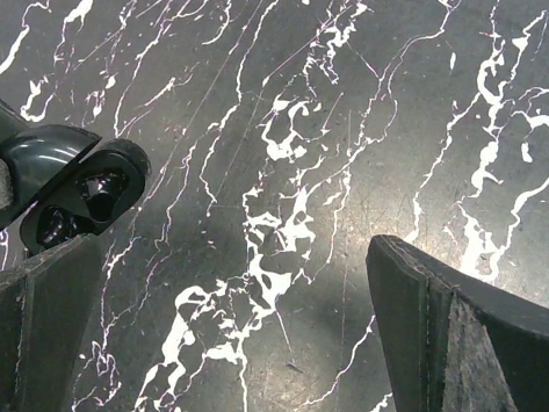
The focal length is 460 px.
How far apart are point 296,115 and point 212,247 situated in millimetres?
99

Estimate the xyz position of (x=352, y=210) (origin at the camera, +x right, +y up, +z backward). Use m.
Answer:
(0.046, -0.003, -0.274)

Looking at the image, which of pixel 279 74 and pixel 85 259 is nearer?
pixel 85 259

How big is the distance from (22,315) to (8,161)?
0.157 feet

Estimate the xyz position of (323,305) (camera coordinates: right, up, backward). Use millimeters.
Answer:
(28, -58, -269)

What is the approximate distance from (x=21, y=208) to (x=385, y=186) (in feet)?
0.666

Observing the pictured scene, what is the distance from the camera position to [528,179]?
10.22 inches

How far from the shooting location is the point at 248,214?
285 mm

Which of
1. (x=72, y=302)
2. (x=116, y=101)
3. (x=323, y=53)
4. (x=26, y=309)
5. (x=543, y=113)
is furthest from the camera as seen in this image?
(x=116, y=101)

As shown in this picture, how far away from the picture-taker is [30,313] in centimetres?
9.8

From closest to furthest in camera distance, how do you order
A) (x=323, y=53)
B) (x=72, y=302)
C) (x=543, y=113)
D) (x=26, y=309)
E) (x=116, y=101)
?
(x=26, y=309) < (x=72, y=302) < (x=543, y=113) < (x=323, y=53) < (x=116, y=101)

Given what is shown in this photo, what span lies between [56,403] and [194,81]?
23.5 centimetres

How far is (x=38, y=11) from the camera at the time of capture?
1.110 ft

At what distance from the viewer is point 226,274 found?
0.282 m

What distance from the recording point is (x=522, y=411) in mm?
69

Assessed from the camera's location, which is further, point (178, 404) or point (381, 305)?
point (178, 404)

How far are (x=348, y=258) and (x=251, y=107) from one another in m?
0.114

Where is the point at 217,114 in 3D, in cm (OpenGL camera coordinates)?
(-3.8, 6.1, -29.9)

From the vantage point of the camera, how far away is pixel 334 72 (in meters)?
0.289

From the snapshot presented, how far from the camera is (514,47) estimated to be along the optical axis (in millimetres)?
272

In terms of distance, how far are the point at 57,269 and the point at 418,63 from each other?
9.59 inches

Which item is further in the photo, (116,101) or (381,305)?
(116,101)

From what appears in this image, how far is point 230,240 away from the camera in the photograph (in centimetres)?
28.5
